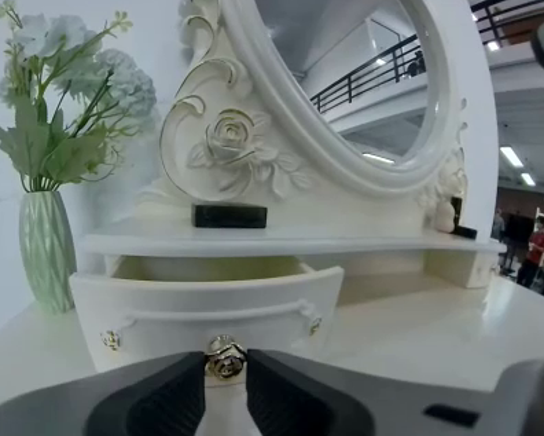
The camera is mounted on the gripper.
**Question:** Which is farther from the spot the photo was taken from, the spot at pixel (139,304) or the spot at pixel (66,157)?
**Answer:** The spot at pixel (66,157)

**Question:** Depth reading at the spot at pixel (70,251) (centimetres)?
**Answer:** 13.9 cm

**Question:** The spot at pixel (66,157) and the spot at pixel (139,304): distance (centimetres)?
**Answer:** 15.6 cm

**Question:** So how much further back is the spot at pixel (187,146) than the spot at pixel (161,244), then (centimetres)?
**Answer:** 11.6 cm

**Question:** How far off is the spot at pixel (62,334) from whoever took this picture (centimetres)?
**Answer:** 10.4 cm

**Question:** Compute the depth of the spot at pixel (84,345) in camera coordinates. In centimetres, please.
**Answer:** 10.4 cm

